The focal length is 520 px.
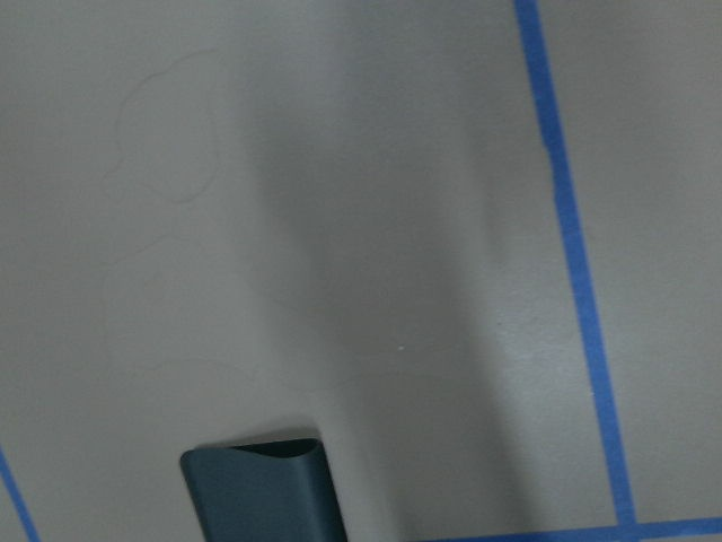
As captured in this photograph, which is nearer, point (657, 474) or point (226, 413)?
point (657, 474)

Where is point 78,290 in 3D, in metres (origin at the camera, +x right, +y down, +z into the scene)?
(-0.175, 0.013, 0.322)

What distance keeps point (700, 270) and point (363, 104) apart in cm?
18.2

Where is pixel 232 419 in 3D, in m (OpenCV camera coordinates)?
(-0.079, 0.093, 0.321)

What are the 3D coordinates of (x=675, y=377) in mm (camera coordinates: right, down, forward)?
(158, 55, 261)

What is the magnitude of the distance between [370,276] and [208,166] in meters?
0.108

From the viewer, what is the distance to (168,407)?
0.328m

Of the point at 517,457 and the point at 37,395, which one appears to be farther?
the point at 37,395

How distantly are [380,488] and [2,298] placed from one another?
26.9cm

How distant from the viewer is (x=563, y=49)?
23.9 centimetres

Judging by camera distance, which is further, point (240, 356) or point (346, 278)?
point (240, 356)

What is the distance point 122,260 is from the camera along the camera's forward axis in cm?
31.1

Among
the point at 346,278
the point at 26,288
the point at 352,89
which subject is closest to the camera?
the point at 352,89

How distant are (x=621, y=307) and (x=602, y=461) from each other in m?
0.086

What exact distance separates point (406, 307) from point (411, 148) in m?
0.084

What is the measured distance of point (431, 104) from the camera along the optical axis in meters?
0.256

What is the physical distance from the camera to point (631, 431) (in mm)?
271

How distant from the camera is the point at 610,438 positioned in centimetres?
27.4

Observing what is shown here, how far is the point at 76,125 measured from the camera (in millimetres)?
297

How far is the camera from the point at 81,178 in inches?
11.98

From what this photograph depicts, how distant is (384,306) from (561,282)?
92mm

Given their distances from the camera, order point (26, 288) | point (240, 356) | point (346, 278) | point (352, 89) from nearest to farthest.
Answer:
point (352, 89)
point (346, 278)
point (240, 356)
point (26, 288)

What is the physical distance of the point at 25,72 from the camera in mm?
297
